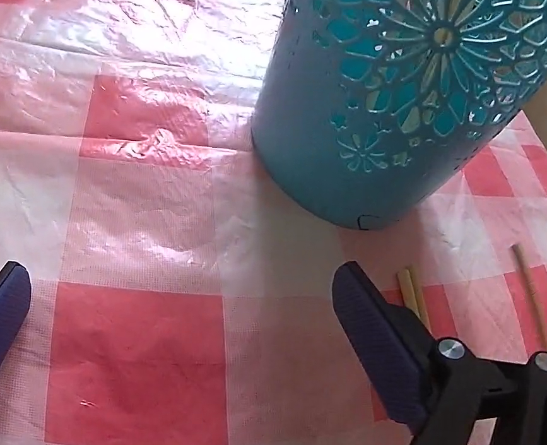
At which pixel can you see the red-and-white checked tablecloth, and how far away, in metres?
[119,101], 0.166 metres

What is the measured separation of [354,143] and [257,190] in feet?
0.167

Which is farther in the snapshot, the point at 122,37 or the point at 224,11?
the point at 224,11

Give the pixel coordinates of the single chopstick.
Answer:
(530, 296)

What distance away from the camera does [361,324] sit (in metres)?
0.105

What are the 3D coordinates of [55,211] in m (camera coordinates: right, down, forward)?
(-0.079, -0.002, 0.127)

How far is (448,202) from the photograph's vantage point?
0.715ft

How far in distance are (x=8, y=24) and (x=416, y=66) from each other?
21.1cm

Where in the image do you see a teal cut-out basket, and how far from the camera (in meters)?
(428, 13), 0.090 meters

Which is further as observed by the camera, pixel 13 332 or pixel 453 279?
pixel 453 279

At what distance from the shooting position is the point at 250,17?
24.8 centimetres

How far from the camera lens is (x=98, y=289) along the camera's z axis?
0.121 metres

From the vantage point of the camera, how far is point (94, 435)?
0.317ft

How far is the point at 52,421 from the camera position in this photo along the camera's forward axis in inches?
3.65

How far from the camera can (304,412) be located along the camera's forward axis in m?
0.127

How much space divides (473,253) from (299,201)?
0.371 ft

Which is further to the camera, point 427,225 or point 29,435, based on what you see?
point 427,225

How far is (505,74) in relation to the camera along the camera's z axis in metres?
0.095

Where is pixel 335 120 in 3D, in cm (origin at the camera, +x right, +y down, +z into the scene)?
(2.3, -3.5, 13.5)

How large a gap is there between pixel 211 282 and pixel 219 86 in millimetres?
110
